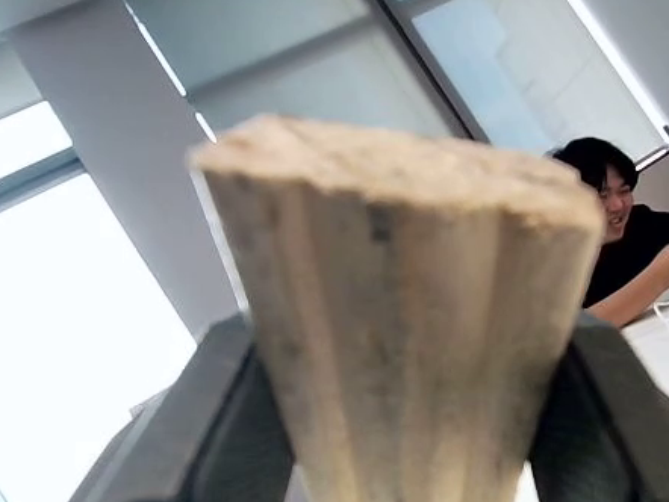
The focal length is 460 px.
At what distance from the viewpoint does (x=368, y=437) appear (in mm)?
69

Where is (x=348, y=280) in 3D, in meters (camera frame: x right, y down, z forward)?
(0.002, 0.004, 0.062)

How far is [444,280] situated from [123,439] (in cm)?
4.6

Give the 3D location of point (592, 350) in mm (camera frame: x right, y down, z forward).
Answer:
(37, 14, 61)

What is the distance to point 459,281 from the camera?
0.195ft

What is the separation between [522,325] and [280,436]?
0.137ft

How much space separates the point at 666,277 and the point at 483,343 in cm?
98.9

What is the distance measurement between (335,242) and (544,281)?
28mm

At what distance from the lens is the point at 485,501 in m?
0.07

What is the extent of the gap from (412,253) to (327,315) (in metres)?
0.01

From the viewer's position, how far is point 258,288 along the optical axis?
0.214 feet

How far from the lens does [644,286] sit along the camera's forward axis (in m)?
0.83

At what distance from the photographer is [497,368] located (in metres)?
0.06

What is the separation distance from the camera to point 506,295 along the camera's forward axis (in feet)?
0.20

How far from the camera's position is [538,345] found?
0.203 feet

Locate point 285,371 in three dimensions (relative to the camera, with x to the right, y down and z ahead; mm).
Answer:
(-7, 18, 69)

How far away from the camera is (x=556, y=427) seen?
63 mm
